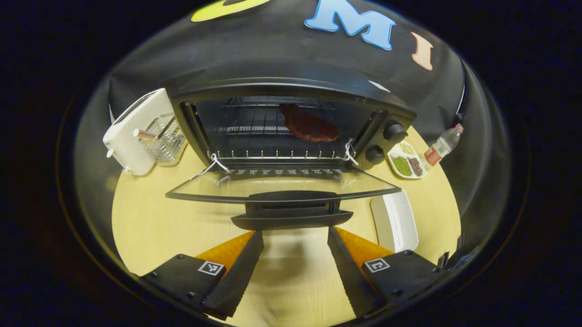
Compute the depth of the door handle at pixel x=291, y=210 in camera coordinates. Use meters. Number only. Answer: 0.131
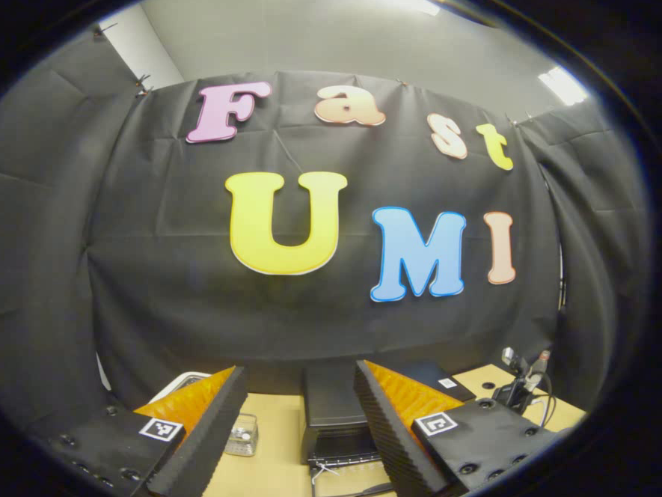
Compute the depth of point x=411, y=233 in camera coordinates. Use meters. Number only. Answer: 0.716
